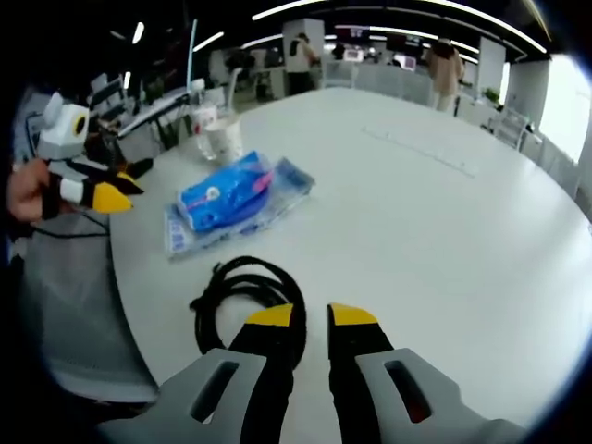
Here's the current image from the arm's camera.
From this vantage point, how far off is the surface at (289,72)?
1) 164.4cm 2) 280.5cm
2)
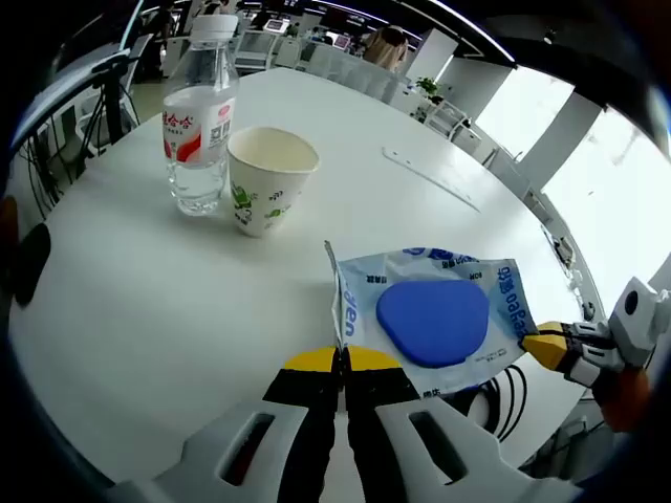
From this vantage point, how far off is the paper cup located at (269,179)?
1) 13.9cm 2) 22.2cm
1)
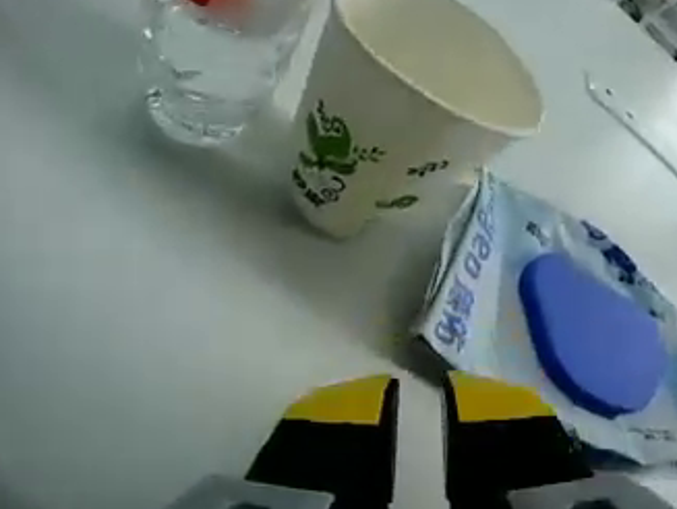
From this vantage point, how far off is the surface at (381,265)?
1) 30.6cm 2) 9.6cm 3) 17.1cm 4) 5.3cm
3)
